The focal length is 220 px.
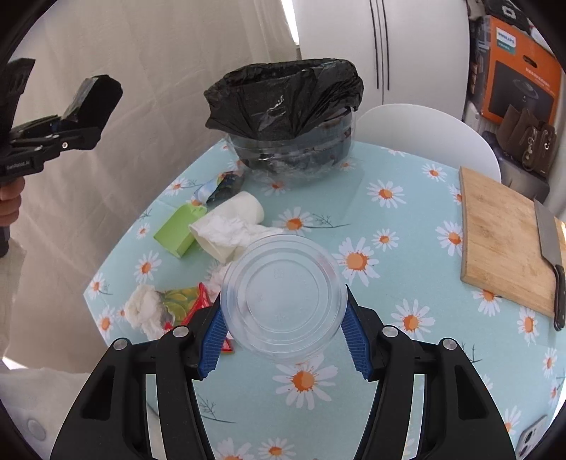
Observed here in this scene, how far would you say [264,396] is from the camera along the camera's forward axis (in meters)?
0.18

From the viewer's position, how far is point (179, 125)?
0.62m

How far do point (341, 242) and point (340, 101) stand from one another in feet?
0.59

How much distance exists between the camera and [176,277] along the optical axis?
0.30 m

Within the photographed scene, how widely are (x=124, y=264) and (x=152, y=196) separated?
368mm

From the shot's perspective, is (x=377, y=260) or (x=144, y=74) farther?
(x=144, y=74)

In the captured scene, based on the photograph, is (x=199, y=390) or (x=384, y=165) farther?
(x=384, y=165)

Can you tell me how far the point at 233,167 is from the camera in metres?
0.45

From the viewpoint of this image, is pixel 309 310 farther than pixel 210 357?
Yes

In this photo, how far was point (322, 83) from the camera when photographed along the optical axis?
0.20m

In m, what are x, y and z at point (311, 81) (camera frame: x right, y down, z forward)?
(0.033, -0.173, 0.200)

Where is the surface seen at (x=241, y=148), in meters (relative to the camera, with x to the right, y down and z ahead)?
(-0.062, -0.133, 0.309)

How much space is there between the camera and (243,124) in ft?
0.84

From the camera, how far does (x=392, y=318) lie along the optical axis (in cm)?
20.7

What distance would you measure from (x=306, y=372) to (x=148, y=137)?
0.72 m

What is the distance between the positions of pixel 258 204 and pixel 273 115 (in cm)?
12.1

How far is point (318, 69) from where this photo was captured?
0.632 ft

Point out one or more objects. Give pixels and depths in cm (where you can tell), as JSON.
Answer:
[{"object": "daisy tablecloth", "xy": [388, 247], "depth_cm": 26.2}, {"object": "wooden cutting board", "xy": [502, 240]}, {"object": "green carton", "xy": [177, 229], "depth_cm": 31.9}, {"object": "cleaver", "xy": [549, 251]}, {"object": "red wrapper", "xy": [202, 304]}, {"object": "tissue wad", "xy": [145, 311], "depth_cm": 23.1}]
